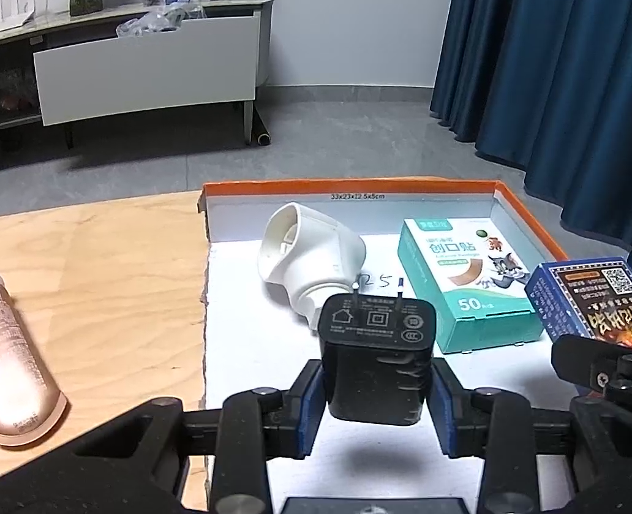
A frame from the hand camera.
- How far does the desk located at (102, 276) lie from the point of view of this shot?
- 30cm.
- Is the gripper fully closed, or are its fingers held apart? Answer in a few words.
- Held apart, partly open
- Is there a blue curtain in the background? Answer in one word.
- Yes
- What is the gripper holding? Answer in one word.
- Charger
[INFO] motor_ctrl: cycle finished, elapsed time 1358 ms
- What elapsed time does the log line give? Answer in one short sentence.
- The elapsed time is 1358 ms.
